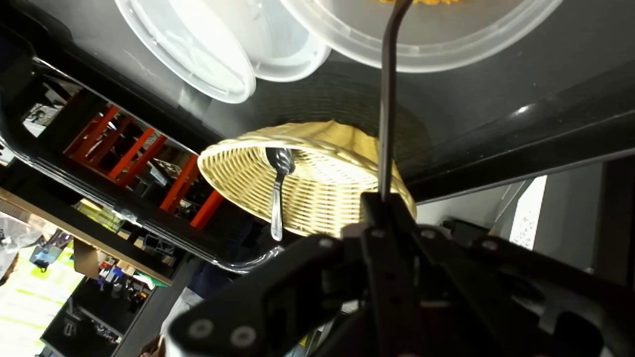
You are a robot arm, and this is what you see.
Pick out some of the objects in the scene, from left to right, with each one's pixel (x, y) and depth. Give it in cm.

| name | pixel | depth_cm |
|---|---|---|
| white plastic lid | [186, 36] | 28.0 |
| wicker basket | [254, 167] | 41.7 |
| white plastic lid | [278, 48] | 25.4 |
| metal spoon | [282, 160] | 36.8 |

